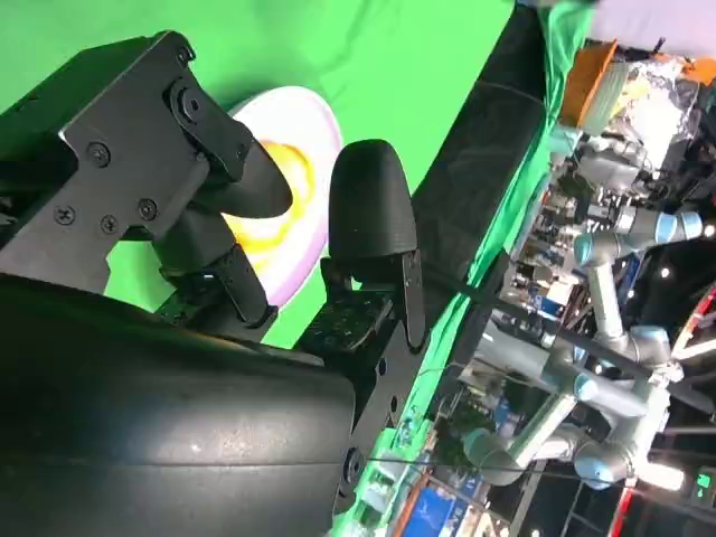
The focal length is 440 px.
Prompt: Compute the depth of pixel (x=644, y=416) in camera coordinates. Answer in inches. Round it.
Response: 46 in

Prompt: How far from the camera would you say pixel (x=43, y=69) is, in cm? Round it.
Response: 20 cm

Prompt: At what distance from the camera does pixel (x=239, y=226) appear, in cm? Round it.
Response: 34 cm

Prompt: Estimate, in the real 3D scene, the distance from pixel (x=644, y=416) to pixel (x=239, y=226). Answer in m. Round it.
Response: 1.29 m

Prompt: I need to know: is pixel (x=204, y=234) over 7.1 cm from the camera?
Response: yes

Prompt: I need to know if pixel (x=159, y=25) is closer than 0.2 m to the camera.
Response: no

